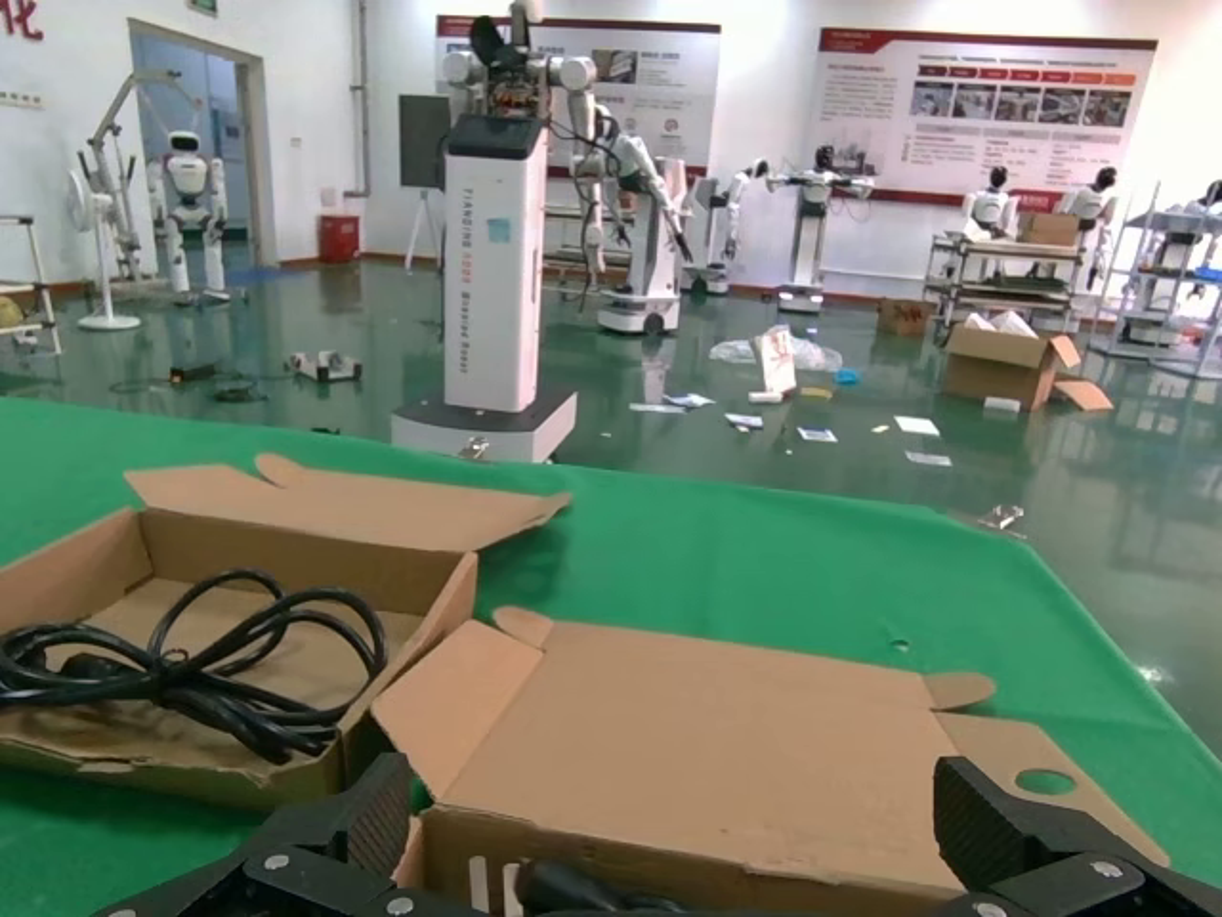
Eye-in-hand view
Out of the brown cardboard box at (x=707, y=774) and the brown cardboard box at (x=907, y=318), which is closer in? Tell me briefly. The brown cardboard box at (x=707, y=774) is closer to the camera.
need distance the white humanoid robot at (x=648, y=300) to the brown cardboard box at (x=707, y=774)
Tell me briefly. They're about 210.8 inches apart.
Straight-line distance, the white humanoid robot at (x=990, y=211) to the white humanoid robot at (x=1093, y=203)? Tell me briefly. Estimated: 27.7 inches.
